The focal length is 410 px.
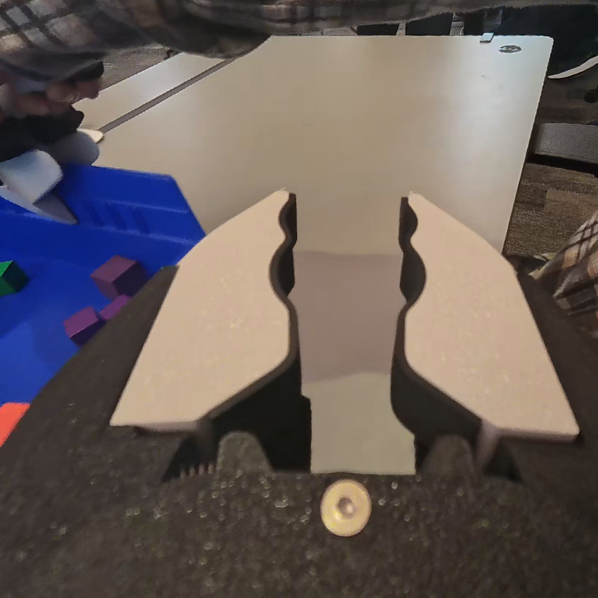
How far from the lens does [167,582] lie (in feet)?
0.169

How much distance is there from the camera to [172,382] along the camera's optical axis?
0.244 feet

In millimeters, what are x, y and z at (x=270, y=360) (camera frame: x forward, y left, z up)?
(76, 4, -10)

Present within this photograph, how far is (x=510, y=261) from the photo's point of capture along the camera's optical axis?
0.437 m

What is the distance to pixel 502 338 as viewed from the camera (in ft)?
0.248

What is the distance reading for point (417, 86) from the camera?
1.762 ft

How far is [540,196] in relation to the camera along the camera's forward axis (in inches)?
54.69

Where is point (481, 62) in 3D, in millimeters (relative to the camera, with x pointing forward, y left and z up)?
(553, -288, 371)

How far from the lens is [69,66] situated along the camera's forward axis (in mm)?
231

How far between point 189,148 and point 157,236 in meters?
0.263

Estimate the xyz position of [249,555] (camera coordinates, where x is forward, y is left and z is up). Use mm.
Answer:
(52, 5, -27)

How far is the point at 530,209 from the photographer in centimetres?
136.0

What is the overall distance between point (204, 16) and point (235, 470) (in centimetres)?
22.6

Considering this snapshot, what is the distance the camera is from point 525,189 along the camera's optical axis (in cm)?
143.0
